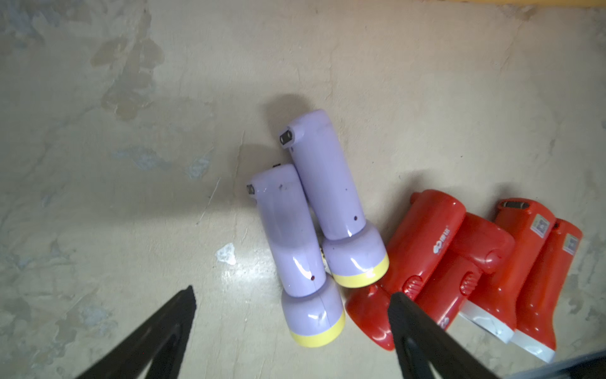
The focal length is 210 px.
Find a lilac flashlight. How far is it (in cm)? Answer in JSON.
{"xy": [352, 246], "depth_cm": 14.7}
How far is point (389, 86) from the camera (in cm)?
18.2
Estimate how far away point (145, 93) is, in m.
0.155
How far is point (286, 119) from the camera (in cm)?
17.2
